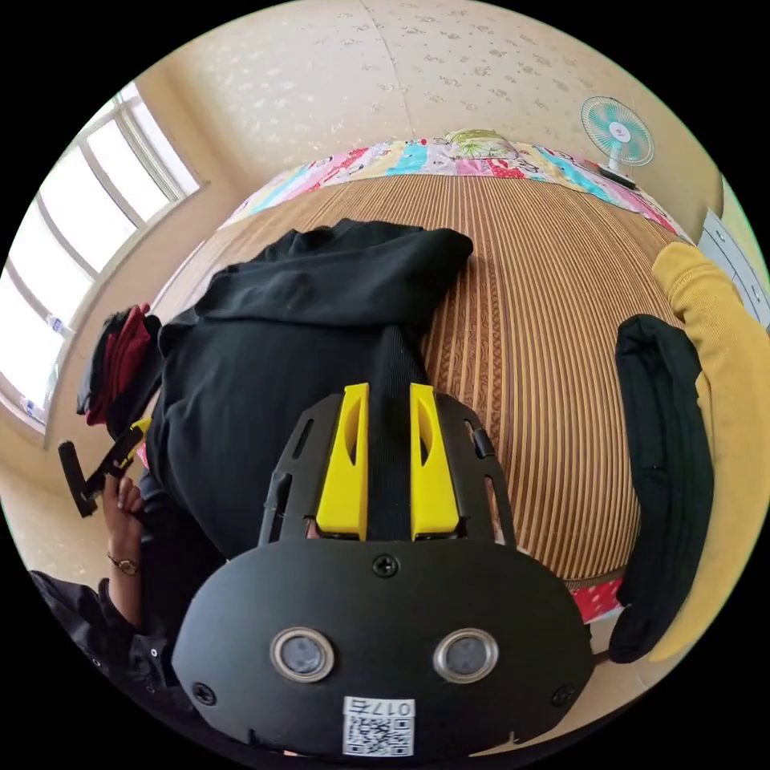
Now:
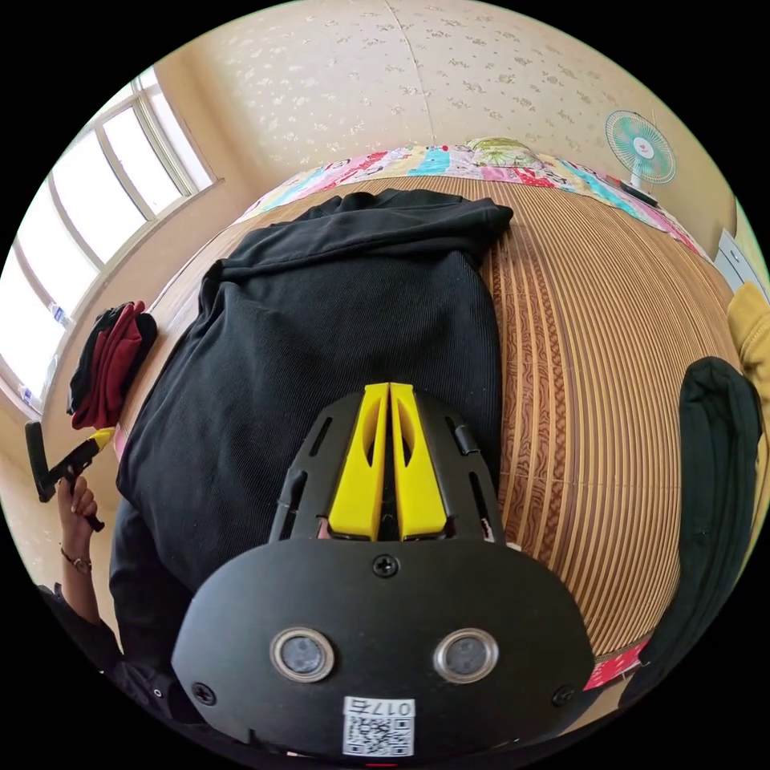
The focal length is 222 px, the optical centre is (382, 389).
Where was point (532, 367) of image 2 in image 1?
[475, 331]
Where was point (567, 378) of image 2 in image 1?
[504, 337]
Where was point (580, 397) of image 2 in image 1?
[514, 349]
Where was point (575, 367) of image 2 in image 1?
[511, 329]
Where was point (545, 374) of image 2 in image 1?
[485, 334]
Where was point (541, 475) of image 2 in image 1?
[481, 403]
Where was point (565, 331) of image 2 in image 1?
[505, 303]
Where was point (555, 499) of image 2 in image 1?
[495, 420]
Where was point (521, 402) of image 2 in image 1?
[466, 354]
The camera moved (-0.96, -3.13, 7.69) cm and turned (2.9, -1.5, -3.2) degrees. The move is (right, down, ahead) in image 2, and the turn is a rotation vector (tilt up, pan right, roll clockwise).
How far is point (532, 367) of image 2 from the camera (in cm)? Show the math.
Same point in image 1: (475, 331)
Lens distortion: too large to triangulate
Depth ≈ 16.7 cm
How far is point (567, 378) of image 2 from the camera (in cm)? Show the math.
Same point in image 1: (504, 337)
Lens distortion: too large to triangulate
Depth ≈ 15.3 cm
